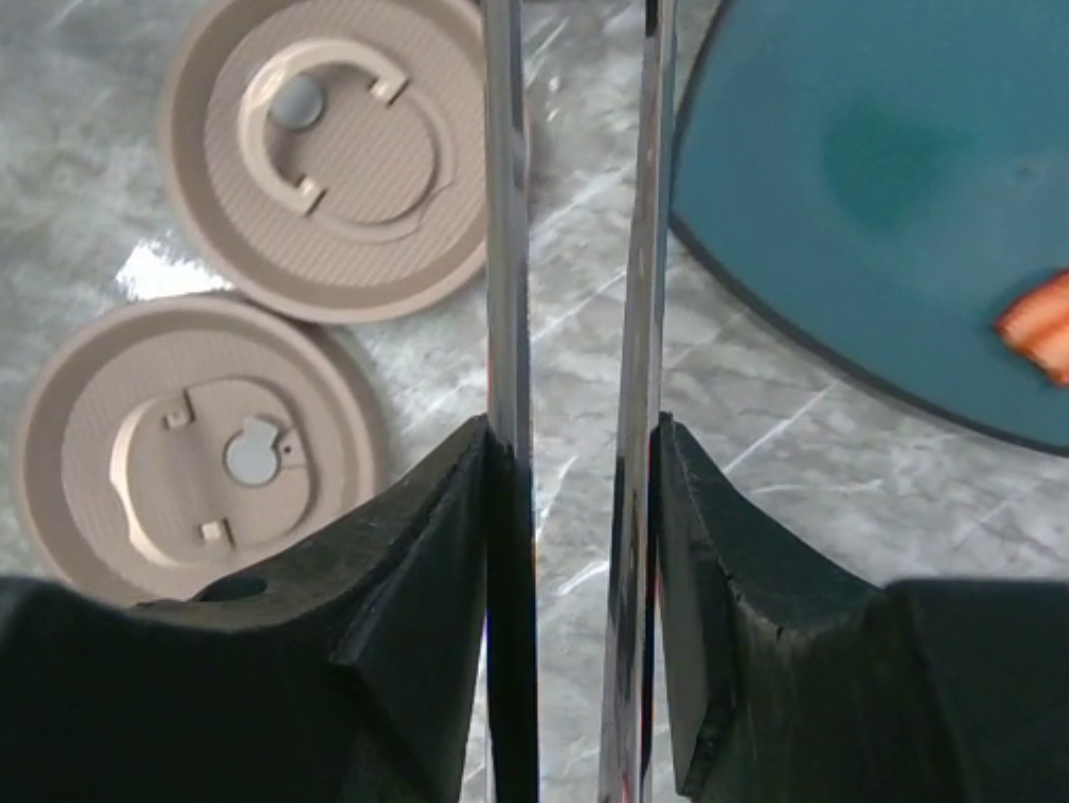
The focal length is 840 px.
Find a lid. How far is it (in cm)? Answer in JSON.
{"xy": [195, 433], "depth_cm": 26.4}
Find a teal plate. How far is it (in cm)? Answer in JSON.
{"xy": [981, 75], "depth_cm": 27.1}
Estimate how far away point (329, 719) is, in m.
0.059
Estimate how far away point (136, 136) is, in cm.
27.1
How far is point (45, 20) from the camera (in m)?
0.266
